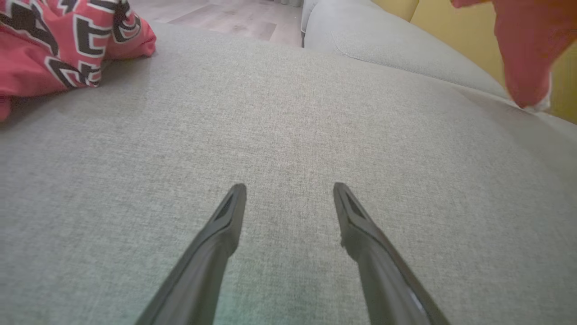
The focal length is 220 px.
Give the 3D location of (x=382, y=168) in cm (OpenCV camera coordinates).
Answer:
(7.0, -0.3, 16.6)

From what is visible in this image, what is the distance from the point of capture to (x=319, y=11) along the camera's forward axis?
1085 mm

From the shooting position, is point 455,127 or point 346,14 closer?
point 455,127

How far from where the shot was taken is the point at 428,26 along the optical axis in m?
1.139

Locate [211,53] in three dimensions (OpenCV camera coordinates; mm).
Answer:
(-92, -142, 259)

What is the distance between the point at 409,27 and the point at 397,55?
1.827 feet

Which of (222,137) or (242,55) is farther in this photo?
(242,55)

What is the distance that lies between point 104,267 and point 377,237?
12.1 centimetres

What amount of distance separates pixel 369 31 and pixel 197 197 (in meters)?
0.755

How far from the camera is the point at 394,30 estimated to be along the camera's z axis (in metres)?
0.740

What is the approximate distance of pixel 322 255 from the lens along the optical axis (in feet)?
0.390

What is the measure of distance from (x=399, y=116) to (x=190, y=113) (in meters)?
0.196

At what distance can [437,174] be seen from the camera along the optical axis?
6.77 inches

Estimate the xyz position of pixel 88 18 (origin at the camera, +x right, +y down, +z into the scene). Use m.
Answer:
(-0.133, -0.102, 0.137)

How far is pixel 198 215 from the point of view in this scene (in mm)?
121

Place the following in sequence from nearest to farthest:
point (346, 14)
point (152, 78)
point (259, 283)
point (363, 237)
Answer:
point (363, 237), point (259, 283), point (152, 78), point (346, 14)

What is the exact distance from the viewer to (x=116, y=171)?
0.423 feet

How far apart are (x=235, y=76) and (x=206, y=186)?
0.139 meters

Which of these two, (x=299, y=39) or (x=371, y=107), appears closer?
(x=371, y=107)

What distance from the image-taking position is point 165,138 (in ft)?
0.493

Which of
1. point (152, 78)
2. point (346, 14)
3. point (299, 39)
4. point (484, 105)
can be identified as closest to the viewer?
point (152, 78)

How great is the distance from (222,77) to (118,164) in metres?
0.128

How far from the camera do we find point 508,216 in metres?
0.158
